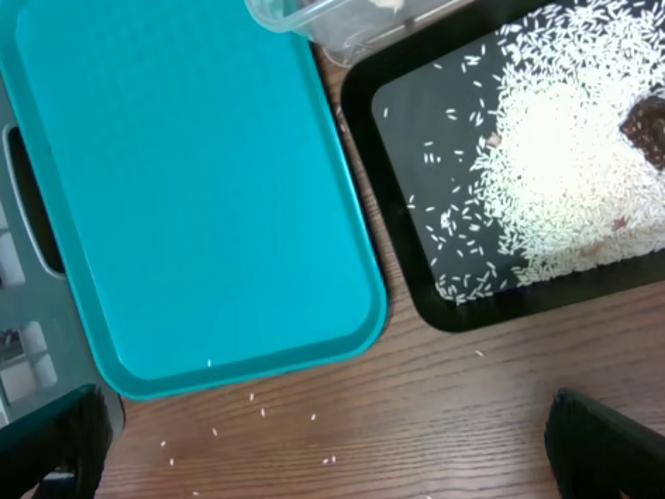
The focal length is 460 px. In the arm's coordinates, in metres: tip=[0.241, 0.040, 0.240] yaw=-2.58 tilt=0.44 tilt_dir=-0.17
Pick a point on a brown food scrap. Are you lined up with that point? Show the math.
Brown food scrap: pixel (660, 127)
Where the gripper would land: (443, 247)
Error right in the image ≈ 0.117 m
Error up in the image ≈ 0.077 m
Image right, in the arm's axes = (cos(yaw), sin(yaw)) = (cos(-2.58), sin(-2.58)) = (-0.846, -0.533)
Image up, in the arm's axes = (-sin(yaw), cos(yaw)) = (0.533, -0.846)
Move = error right · image right + error up · image up = 0.117 · (-0.846, -0.533) + 0.077 · (0.533, -0.846) = (-0.058, -0.128) m
Target = tip + move = (0.241, 0.040) + (-0.058, -0.128) = (0.183, -0.088) m
Length of the move = √((-0.058)² + (-0.128)²) = 0.141 m
Lined up (within 0.02 m)? 0.141 ≥ 0.02, so no
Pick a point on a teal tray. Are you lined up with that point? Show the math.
Teal tray: pixel (168, 99)
Where the gripper would land: (443, 247)
Error right in the image ≈ -0.236 m
Error up in the image ≈ 0.117 m
Image right, in the arm's axes = (cos(yaw), sin(yaw)) = (cos(-2.58), sin(-2.58)) = (-0.846, -0.533)
Image up, in the arm's axes = (-sin(yaw), cos(yaw)) = (0.533, -0.846)
Move = error right · image right + error up · image up = -0.236 · (-0.846, -0.533) + 0.117 · (0.533, -0.846) = (0.262, 0.027) m
Target = tip + move = (0.241, 0.040) + (0.262, 0.027) = (0.503, 0.067) m
Length of the move = √(0.262² + 0.027²) = 0.263 m
Lined up (within 0.02 m)? 0.263 ≥ 0.02, so no
